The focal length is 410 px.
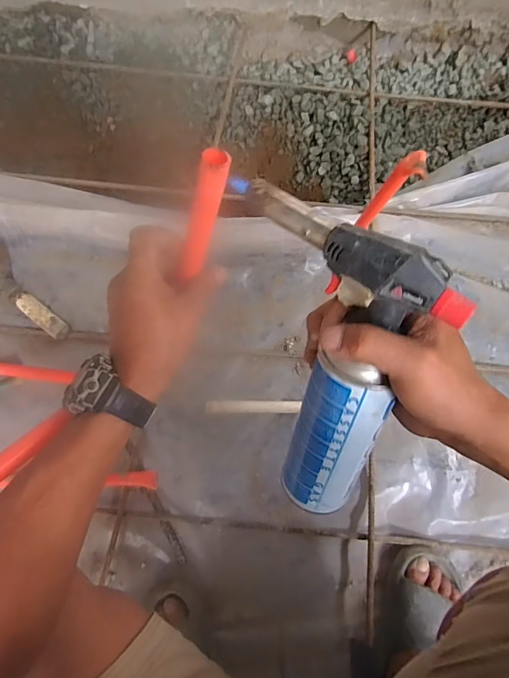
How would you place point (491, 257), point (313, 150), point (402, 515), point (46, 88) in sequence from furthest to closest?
1. point (46, 88)
2. point (313, 150)
3. point (491, 257)
4. point (402, 515)

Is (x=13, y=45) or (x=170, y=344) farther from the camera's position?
(x=13, y=45)

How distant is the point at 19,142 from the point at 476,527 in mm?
1249

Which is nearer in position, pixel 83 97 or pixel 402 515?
pixel 402 515

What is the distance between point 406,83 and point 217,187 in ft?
2.94

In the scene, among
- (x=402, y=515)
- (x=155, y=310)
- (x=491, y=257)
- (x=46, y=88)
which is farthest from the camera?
(x=46, y=88)

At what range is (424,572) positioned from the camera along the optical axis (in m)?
0.65

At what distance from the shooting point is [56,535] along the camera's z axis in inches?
11.61

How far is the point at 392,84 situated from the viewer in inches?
37.29

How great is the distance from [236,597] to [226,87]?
100.3cm

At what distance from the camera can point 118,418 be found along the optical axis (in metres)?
0.33

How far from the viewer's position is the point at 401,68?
970 millimetres

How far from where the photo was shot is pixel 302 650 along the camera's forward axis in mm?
665

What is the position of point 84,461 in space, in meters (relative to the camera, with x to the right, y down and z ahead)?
(-0.129, 0.093, 0.315)

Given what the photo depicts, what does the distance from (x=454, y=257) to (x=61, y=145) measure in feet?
3.02

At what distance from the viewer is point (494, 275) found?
79.3 centimetres

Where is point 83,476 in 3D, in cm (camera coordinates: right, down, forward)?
(-12.8, 10.4, 31.2)

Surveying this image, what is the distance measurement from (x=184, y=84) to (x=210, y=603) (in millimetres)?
1033

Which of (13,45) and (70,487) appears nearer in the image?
(70,487)

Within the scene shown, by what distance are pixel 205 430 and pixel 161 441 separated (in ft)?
0.26

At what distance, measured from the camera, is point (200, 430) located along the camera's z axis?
736mm

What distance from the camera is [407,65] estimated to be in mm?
979

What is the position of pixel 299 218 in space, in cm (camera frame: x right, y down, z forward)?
(3.1, -8.2, 28.2)
